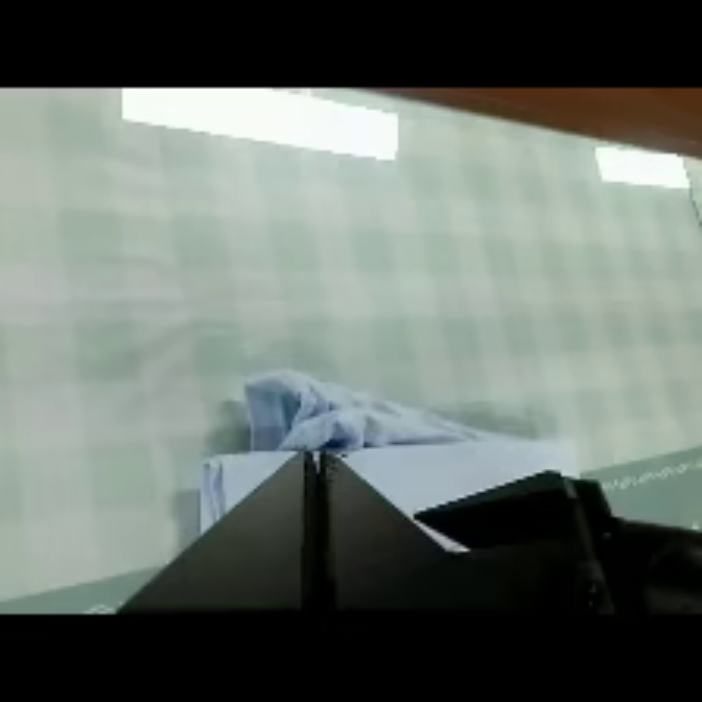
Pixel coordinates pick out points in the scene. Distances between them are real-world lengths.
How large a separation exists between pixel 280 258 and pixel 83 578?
0.258 meters

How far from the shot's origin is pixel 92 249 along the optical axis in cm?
47.1

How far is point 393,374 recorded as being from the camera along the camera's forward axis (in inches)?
22.91

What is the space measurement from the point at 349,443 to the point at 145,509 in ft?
0.516

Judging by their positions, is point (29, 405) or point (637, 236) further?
point (637, 236)

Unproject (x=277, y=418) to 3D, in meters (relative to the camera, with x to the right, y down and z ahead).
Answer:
(-0.033, 0.037, 0.508)

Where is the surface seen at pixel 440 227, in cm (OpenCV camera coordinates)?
(9.9, -11.9, 65.6)

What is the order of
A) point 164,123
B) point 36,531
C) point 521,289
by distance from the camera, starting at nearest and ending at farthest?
point 36,531
point 164,123
point 521,289

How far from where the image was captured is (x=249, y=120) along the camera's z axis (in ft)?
1.865

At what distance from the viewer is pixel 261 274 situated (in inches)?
21.16

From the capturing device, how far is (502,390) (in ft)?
2.123

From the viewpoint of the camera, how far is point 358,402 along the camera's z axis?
0.557 m

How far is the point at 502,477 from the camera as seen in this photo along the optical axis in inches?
24.31

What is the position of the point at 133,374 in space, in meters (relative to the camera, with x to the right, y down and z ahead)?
(-0.119, 0.007, 0.463)

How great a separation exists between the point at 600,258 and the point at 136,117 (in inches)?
19.51

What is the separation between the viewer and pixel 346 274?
582 millimetres

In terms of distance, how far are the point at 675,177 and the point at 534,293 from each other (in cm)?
35.3

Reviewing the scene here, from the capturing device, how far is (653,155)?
90.1 cm

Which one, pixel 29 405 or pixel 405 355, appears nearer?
pixel 29 405

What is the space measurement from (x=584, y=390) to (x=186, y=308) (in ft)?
1.324

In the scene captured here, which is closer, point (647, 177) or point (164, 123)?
point (164, 123)

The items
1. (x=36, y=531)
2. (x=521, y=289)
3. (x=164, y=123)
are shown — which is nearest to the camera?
(x=36, y=531)

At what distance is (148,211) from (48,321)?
0.105 m
